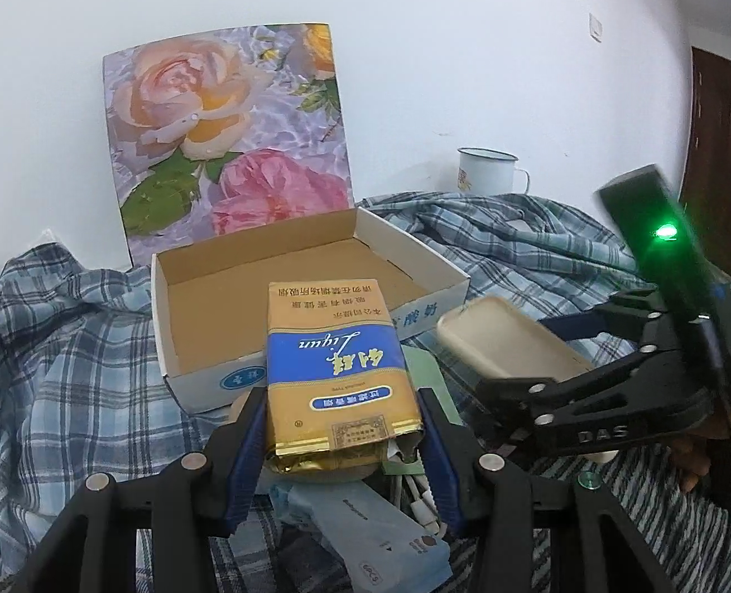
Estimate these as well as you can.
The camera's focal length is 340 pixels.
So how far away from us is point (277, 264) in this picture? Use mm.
388 millimetres
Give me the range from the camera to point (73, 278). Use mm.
260 millimetres
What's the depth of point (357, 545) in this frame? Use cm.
10.8 centimetres
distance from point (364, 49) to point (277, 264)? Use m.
0.374 metres
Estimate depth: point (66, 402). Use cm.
18.0 centimetres
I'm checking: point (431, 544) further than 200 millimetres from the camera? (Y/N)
N
